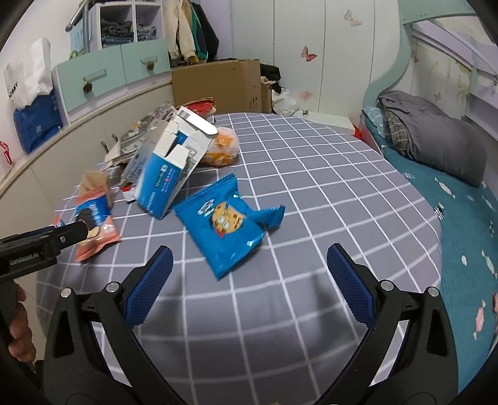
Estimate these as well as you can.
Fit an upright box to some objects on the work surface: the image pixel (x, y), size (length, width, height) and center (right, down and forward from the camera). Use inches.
blue snack bag: [224, 228], [3.4, 2.8, 1.2], [-0.8, 0.5, 6.7] in

